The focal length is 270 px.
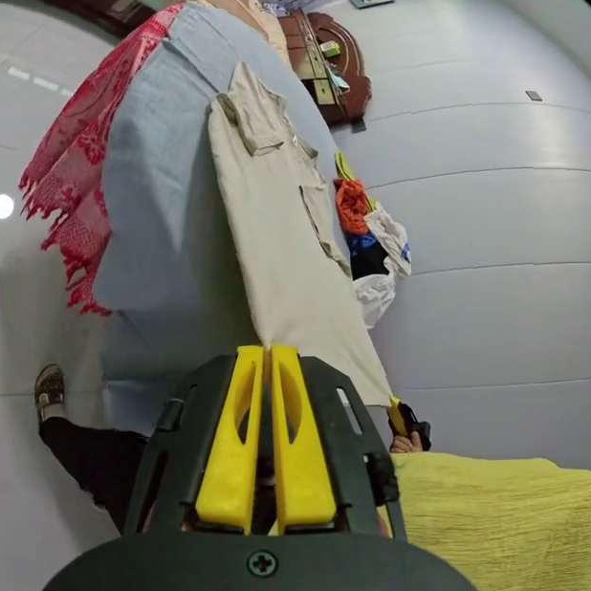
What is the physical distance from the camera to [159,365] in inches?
17.22

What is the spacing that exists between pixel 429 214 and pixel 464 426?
118.8 centimetres

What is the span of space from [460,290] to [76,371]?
1.84m

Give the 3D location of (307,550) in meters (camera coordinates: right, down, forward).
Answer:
(0.004, 0.051, 0.039)

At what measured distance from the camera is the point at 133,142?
0.27 m

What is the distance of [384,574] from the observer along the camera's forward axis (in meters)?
0.03

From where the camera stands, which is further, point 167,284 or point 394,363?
point 394,363

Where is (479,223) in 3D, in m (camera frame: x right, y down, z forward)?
(1.044, -0.453, 1.352)

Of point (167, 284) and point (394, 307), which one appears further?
point (394, 307)

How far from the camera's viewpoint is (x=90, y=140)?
293mm

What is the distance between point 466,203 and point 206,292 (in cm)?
164.4

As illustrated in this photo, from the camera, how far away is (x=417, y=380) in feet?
4.38

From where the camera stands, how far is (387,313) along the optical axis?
148.9 centimetres

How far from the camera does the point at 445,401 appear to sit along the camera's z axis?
1.25 meters

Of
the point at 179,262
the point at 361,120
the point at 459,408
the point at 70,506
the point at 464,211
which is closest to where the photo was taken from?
the point at 179,262

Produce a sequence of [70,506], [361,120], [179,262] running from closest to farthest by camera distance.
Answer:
[179,262]
[70,506]
[361,120]

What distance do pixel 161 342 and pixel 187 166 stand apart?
279mm

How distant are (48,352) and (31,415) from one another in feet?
0.81

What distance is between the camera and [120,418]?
0.64 metres

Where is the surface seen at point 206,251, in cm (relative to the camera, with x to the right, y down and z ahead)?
(-11.6, -6.1, 34.6)

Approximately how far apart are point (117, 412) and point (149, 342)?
45.6 cm

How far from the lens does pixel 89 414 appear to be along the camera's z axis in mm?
777

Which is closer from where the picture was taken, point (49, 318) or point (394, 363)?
point (49, 318)
